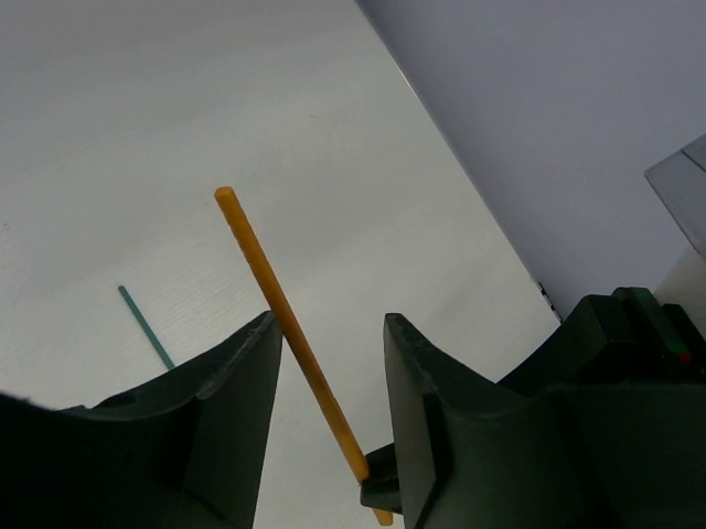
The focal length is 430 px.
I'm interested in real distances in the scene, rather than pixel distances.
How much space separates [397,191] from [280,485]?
33.7cm

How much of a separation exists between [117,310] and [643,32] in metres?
0.565

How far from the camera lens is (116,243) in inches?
13.20

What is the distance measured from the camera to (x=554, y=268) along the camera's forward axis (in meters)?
0.659

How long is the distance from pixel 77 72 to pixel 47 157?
0.081 m

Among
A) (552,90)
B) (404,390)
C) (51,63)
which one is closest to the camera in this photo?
(404,390)

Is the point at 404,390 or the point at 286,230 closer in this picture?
the point at 404,390

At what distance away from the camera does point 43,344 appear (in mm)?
295

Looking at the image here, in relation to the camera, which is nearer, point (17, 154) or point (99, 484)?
point (99, 484)

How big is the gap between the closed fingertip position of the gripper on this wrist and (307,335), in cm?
26.2

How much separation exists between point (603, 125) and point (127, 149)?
51.7cm

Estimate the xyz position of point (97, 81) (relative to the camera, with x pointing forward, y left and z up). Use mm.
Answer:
(357, 210, 160)

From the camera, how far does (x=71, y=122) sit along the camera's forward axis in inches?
13.31

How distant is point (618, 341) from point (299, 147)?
382mm

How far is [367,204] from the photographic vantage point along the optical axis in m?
0.485

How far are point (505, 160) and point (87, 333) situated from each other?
21.63 inches

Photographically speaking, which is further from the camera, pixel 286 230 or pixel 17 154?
pixel 286 230

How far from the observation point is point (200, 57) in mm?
414

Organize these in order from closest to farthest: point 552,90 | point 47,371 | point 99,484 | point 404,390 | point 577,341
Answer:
point 99,484, point 404,390, point 577,341, point 47,371, point 552,90

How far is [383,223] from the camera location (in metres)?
0.491

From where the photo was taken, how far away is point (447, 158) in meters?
0.582

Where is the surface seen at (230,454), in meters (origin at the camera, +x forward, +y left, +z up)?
(0.083, 0.023, -0.035)

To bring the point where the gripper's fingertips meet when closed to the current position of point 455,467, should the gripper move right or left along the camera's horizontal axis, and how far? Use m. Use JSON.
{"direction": "right", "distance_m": 0.019}

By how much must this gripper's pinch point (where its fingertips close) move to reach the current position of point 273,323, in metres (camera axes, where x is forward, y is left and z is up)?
(-0.020, 0.017, 0.001)

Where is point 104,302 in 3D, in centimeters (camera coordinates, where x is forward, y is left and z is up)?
(32.1, 18.4, -2.4)

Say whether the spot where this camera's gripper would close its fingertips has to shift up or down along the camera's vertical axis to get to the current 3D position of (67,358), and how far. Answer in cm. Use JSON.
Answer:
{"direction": "down", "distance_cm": 4.5}

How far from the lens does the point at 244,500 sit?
93mm
